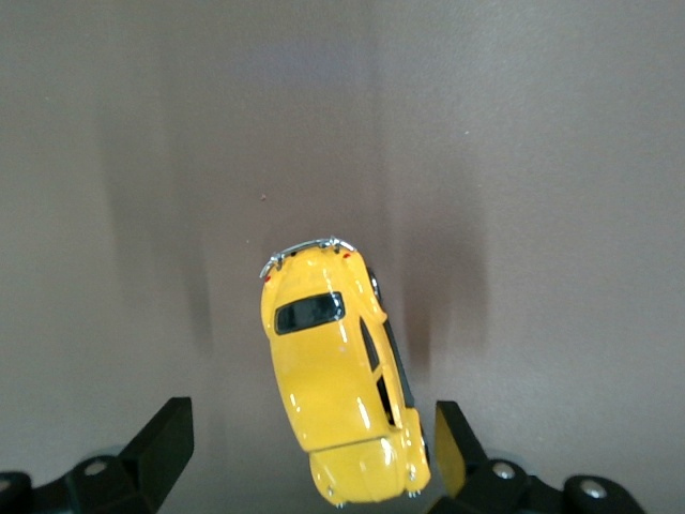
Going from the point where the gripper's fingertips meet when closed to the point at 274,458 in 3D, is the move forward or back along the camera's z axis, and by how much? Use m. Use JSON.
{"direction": "forward", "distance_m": 0.024}

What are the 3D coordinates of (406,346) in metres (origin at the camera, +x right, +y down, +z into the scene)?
(0.025, 0.036, 0.172)

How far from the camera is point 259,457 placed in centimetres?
18.9

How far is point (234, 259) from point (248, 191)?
0.030 m

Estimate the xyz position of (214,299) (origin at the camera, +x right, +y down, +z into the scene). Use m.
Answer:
(-0.057, 0.018, 0.181)

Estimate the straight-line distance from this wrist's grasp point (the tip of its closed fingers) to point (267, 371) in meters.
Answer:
0.032

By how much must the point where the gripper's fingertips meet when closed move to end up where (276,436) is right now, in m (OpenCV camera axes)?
(-0.020, 0.020, 0.022)

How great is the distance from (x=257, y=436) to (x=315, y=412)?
0.055 meters

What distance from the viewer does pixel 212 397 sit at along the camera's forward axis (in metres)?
0.188

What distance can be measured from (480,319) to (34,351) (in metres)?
0.208

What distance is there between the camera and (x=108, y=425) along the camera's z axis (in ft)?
0.651

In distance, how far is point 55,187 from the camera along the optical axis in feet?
0.607

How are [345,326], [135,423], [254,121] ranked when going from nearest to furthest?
1. [345,326]
2. [254,121]
3. [135,423]

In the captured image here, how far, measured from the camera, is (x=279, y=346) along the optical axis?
5.91 inches

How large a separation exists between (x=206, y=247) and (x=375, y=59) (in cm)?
10.3

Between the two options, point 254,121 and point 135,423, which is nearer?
point 254,121

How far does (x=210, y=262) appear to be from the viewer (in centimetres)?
17.9

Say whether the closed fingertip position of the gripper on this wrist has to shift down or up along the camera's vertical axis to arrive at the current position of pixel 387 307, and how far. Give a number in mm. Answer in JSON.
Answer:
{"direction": "up", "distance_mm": 40}

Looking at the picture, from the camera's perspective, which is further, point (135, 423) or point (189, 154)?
point (135, 423)

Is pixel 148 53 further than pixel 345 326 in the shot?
Yes

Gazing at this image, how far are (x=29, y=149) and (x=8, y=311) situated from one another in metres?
0.078

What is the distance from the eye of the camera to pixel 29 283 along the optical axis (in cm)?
19.4

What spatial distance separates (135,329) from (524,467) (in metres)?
0.181

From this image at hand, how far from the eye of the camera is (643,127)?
148 millimetres

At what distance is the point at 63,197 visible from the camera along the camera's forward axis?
18.5cm

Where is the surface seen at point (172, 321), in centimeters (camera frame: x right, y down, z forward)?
(-7.7, 2.8, 18.6)

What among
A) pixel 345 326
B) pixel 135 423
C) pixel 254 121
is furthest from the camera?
pixel 135 423
